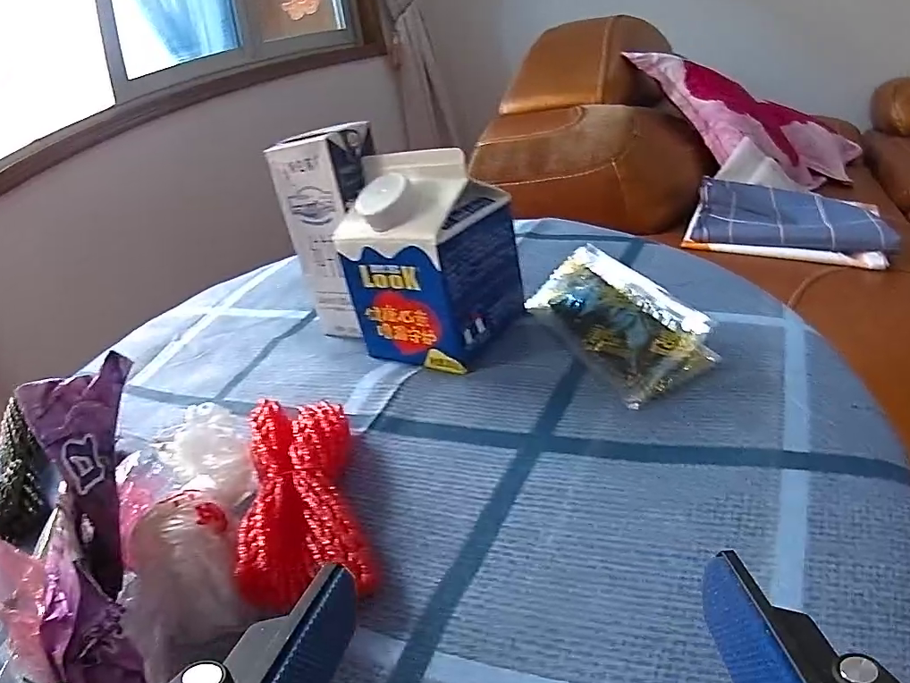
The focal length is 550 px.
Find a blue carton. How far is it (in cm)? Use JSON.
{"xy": [433, 274], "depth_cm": 25.4}
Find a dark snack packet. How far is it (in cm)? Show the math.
Position in the image: (626, 327)
Endpoints: (588, 366), (663, 288)
Size in the image = sqrt((663 - 588)^2 + (366 - 288)^2) = 108 px
Actual size ≈ 5.4 cm
Depth = focal length * actual size / size in the image = 550 * 5.4 / 108 = 27.5 cm
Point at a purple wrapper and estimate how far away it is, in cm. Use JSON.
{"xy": [76, 461], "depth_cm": 15.7}
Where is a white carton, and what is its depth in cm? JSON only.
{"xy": [317, 229], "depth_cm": 29.4}
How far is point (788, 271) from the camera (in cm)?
79.5
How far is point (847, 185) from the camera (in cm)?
125.5
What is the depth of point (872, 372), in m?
0.60
